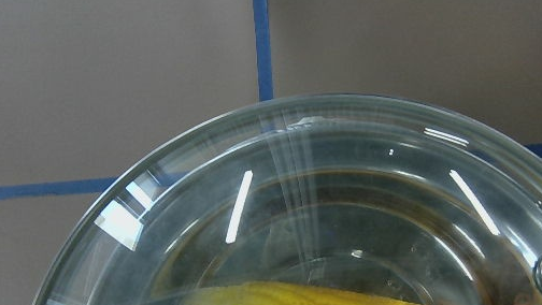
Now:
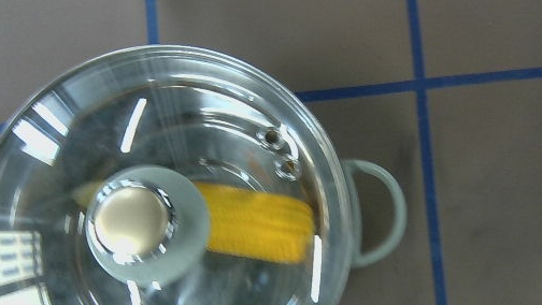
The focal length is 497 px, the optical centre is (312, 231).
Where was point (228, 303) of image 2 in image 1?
out of view
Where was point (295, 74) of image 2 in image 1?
hidden
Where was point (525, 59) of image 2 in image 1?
out of view
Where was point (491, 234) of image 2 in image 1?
out of view
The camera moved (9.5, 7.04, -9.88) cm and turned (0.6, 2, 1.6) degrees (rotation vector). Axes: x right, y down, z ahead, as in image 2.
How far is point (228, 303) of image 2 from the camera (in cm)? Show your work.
In image 1: out of view, so can't triangulate
Depth by eye ≈ 39.4 cm
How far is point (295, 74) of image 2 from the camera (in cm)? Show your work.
In image 1: hidden, so can't triangulate
Depth by eye ≈ 44.7 cm
